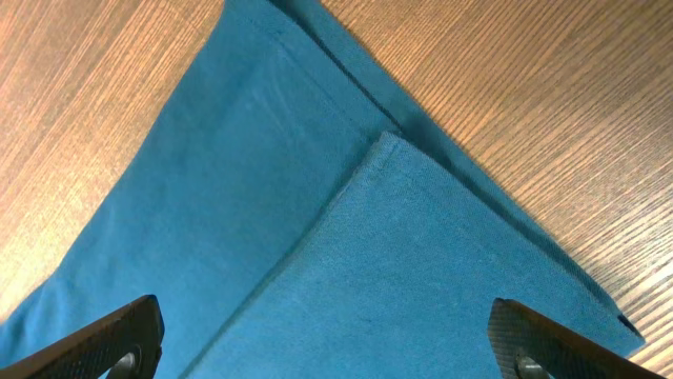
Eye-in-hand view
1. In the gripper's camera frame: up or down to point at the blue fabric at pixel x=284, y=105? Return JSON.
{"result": "up"}
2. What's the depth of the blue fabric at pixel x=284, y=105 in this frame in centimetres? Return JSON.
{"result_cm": 23.5}
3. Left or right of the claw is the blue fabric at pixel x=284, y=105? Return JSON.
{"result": "left"}
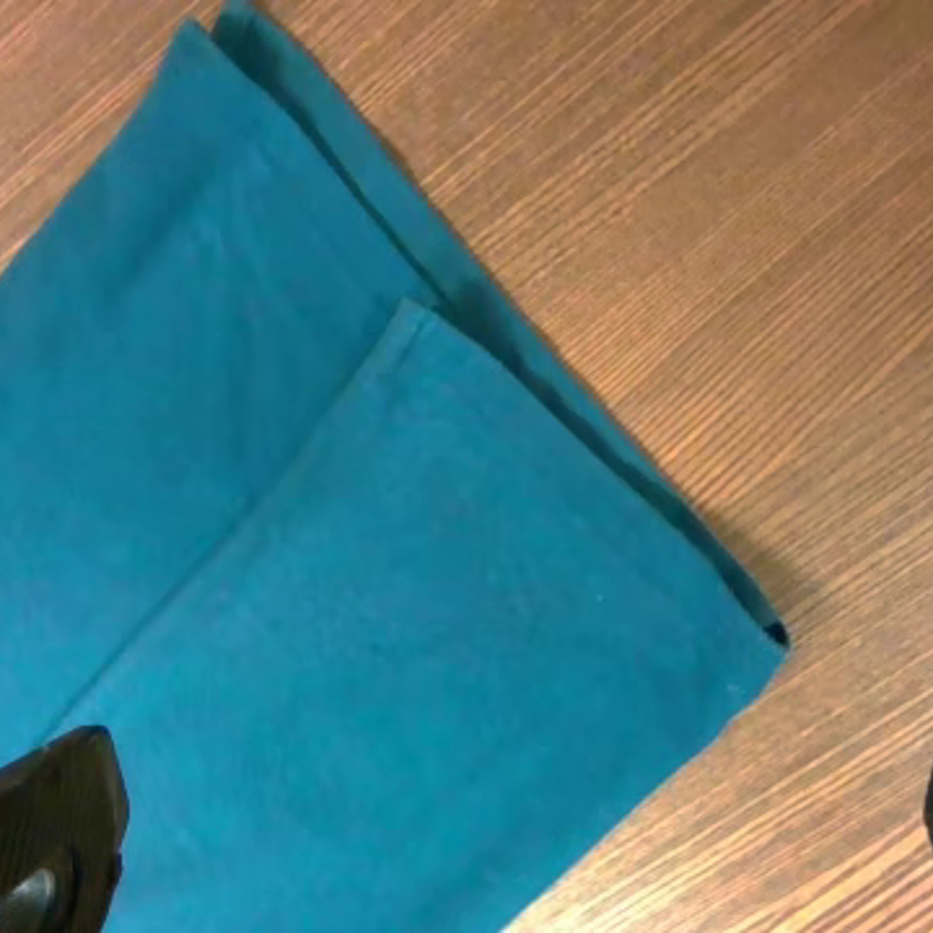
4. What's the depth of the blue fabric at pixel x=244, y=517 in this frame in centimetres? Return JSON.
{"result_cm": 31.7}
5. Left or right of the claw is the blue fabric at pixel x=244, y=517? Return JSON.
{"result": "left"}
